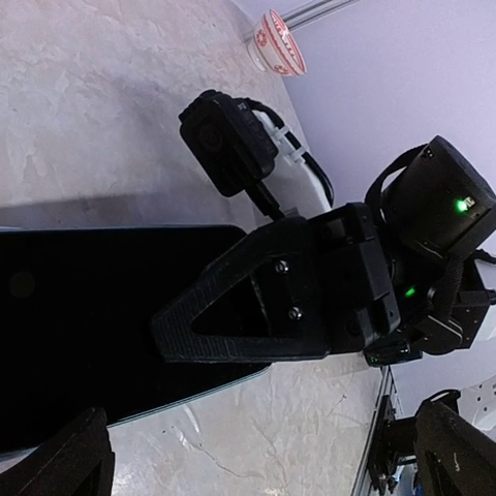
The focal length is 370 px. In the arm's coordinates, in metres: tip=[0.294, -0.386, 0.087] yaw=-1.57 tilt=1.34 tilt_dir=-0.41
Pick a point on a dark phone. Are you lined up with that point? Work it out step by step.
Dark phone: at (40, 314)
Spot straight below the gripper: (96, 435)
Offset right in the picture ≈ -0.047 m
Offset up in the picture ≈ 0.029 m
Picture right, in the arm's axes = (cos(yaw), sin(yaw)) = (cos(-1.57), sin(-1.57)) = (0.001, -1.000)
Picture up, in the arm's axes = (-sin(yaw), cos(yaw)) = (1.000, 0.001)
Move = offset right * picture right + offset up * picture up = -0.047 * (0.001, -1.000) + 0.029 * (1.000, 0.001) = (0.029, 0.047) m
Target = tip + move = (0.294, -0.386) + (0.029, 0.047) = (0.323, -0.339) m
Distance to move = sqrt(0.029^2 + 0.047^2) = 0.055 m
Lined up (within 0.02 m)? 0.055 >= 0.02, so no
